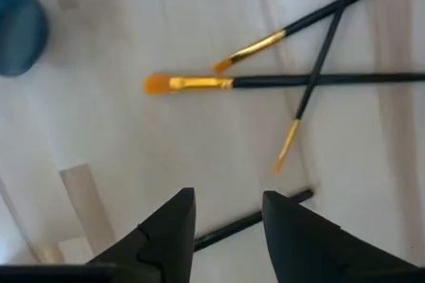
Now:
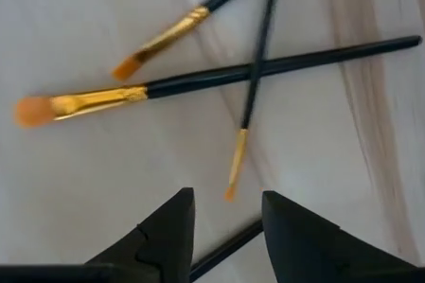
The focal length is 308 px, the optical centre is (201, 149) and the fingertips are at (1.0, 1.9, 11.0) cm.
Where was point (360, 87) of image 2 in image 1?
[391, 106]
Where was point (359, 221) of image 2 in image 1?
[378, 212]
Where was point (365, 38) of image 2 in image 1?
[401, 69]
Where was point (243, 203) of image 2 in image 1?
[287, 177]
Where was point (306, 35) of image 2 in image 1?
[355, 60]
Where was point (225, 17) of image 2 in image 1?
[298, 41]
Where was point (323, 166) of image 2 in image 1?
[354, 160]
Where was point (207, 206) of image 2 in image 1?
[258, 175]
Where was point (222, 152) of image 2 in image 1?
[277, 135]
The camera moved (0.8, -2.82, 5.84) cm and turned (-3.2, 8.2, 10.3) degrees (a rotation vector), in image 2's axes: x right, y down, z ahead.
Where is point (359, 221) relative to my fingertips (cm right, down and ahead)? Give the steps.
In image 1: (378, 212)
Lens distortion: small
Without the rotation = (378, 212) rotated by (3.2, -8.2, -10.3) degrees = (329, 164)
Parallax in y = 164 − 221 = -57 px
Pixels from centre = 164 − 149 = 15 px
Depth = (focal length × move down − pixels from centre × move ahead) ÷ parallax = (308 × (-2.82) − 15 × 5.84) ÷ (-57) = (-868.56 − 87.6) ÷ (-57) = -956.16 ÷ (-57) = 16.8 cm
Right of the camera = (x − centre x) × depth ÷ focal length = (359 − 201) × 16.8 ÷ 308 = 8.6 cm
Down from the camera = (y − centre y) × depth ÷ focal length = (221 − 149) × 16.8 ÷ 308 = 3.9 cm
From the fingertips = (right, down, depth) − fingertips = (8.6, 3.9, 16.8) − (1.0, 1.9, 11.0) = (7.6, 2.0, 5.8) cm
Would the fingertips close on that exact spot? no
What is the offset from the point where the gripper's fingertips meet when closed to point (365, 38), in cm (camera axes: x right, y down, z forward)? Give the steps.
In image 1: (401, 69)
Lens distortion: small
Without the rotation = (401, 69) rotated by (3.2, -8.2, -10.3) degrees = (329, 28)
Parallax in x = 329 − 365 = -36 px
Pixels from centre = 329 − 201 = 128 px
Depth = (focal length × move right − pixels from centre × move ahead) ÷ parallax = (308 × 0.8 − 128 × 5.84) ÷ (-36) = (246.4 − 747.52) ÷ (-36) = -501.12 ÷ (-36) = 13.9 cm
Right of the camera = (x − centre x) × depth ÷ focal length = (365 − 201) × 13.9 ÷ 308 = 7.4 cm
Down from the camera = (y − centre y) × depth ÷ focal length = (38 − 149) × 13.9 ÷ 308 = -5.0 cm
From the fingertips = (right, down, depth) − fingertips = (7.4, -5.0, 13.9) − (1.0, 1.9, 11.0) = (6.4, -6.9, 2.9) cm
Would the fingertips close on that exact spot? no
